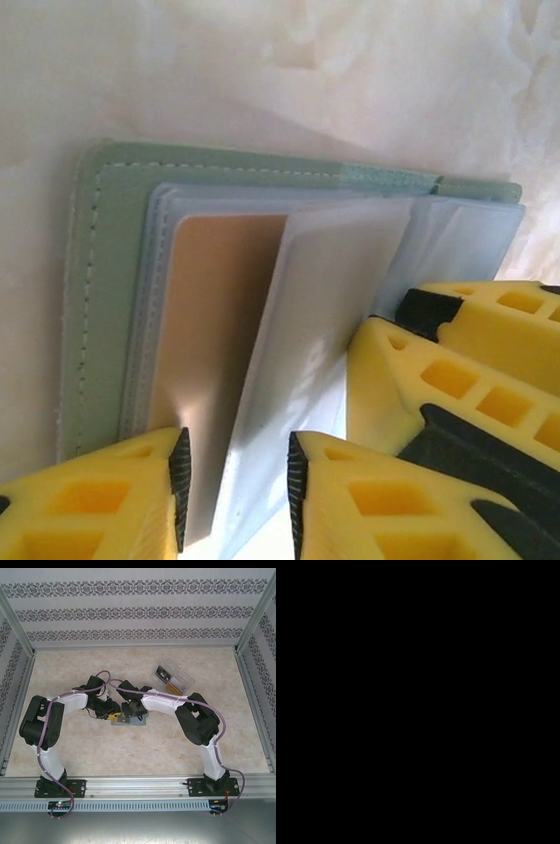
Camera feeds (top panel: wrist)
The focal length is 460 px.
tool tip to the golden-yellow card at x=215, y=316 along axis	0.3 inches.
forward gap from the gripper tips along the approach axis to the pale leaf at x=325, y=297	1.0 inches.
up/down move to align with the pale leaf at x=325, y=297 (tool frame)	Up by 0.9 inches.
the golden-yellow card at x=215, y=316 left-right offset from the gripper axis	Left by 0.2 inches.
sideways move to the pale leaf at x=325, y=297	Right by 0.8 inches.
